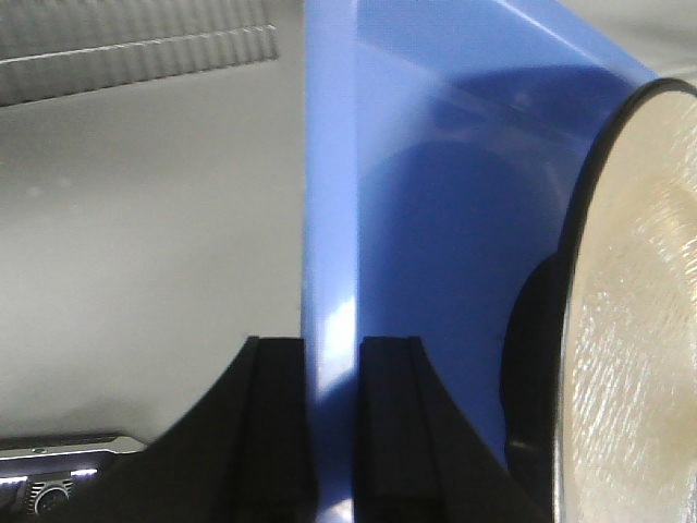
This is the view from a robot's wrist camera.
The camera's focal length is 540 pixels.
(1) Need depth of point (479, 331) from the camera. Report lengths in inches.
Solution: Approx. 8.1 in
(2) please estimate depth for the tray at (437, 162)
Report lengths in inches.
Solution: Approx. 8.1 in
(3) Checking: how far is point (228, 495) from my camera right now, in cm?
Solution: Approx. 6.7 cm
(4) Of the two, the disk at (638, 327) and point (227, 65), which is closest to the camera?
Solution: The disk at (638, 327)
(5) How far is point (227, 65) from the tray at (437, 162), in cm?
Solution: Approx. 104.8 cm
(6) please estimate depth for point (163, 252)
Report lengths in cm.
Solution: Approx. 112.2 cm
